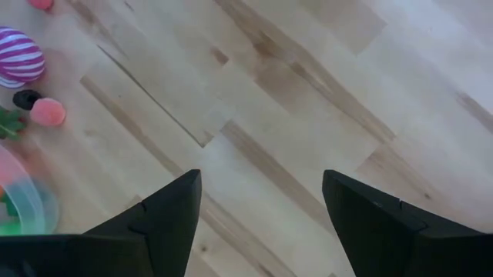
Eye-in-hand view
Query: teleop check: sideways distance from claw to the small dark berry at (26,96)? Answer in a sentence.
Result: The left/right gap between the gripper fingers and the small dark berry at (26,96) measures 245 mm left.
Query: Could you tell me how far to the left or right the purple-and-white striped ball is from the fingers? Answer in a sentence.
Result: The lateral move that lines the hand up with the purple-and-white striped ball is 233 mm left.
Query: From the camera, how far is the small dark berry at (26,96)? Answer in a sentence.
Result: The camera depth at the small dark berry at (26,96) is 265 mm.
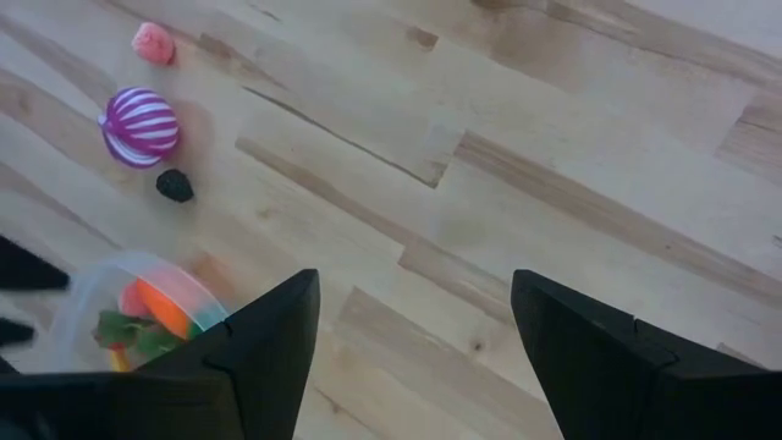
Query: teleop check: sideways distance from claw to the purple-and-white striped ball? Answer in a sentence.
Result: The left/right gap between the gripper fingers and the purple-and-white striped ball measures 187 mm left.
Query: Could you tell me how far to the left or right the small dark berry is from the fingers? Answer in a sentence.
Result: The lateral move that lines the hand up with the small dark berry is 178 mm left.
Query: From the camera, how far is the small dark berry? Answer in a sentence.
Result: The camera depth at the small dark berry is 305 mm.
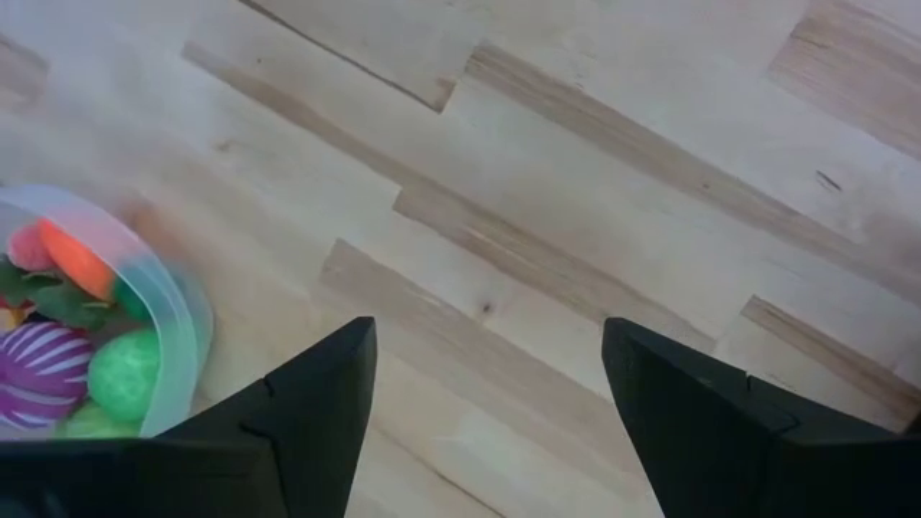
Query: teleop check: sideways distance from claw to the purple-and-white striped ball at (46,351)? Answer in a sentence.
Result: The left/right gap between the gripper fingers and the purple-and-white striped ball at (46,351) measures 240 mm left.
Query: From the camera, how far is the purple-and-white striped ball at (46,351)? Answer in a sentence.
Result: The camera depth at the purple-and-white striped ball at (46,351) is 258 mm.
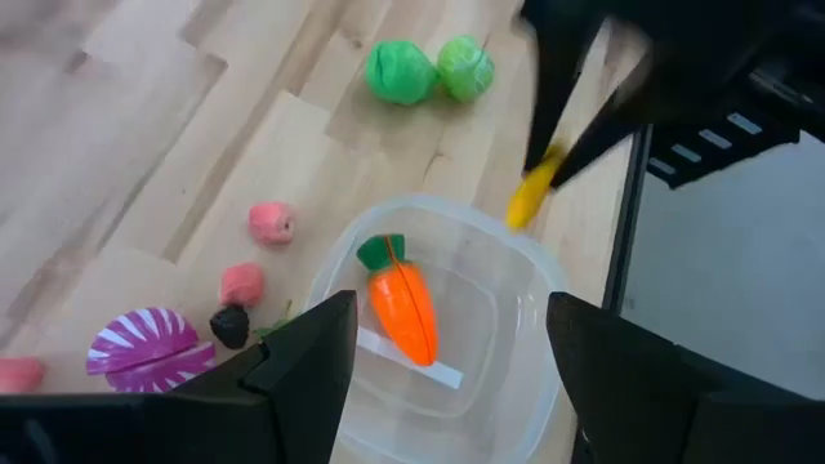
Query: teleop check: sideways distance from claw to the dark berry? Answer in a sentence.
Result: The left/right gap between the gripper fingers and the dark berry measures 126 mm left.
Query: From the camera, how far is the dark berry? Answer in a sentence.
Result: The camera depth at the dark berry is 258 mm.
